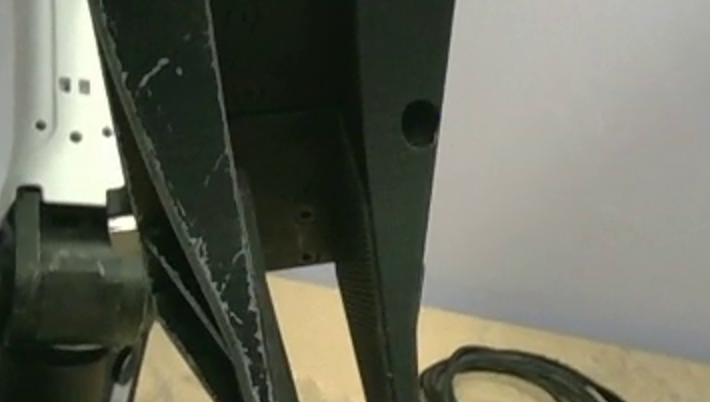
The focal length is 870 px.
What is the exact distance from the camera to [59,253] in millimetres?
429

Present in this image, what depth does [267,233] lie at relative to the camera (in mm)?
213

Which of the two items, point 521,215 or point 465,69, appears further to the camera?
point 521,215

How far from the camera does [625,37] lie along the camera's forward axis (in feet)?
2.43

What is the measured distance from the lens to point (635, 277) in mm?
833

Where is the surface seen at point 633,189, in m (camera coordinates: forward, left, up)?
(0.797, -0.253, 0.010)

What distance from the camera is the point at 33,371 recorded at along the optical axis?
0.46 m

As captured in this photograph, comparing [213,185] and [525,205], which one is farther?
[525,205]

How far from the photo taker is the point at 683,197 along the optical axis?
806 mm

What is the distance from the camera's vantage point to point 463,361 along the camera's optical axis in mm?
698

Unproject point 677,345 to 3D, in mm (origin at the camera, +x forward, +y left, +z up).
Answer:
(869, -325, -146)

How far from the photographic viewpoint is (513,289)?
82.4cm

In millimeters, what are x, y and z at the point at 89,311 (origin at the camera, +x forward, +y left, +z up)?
(434, 134, -56)

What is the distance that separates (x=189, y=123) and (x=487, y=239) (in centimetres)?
65.7

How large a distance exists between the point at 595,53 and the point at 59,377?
19.98 inches

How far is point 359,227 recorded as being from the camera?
0.581ft

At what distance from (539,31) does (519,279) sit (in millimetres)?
231

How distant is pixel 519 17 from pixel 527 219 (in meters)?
0.18

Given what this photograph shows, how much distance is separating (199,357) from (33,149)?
0.949 ft

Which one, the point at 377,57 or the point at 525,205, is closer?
the point at 377,57

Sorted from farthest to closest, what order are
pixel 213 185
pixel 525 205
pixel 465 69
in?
pixel 525 205 > pixel 465 69 > pixel 213 185

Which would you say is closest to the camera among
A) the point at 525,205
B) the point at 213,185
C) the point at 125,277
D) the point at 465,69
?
the point at 213,185
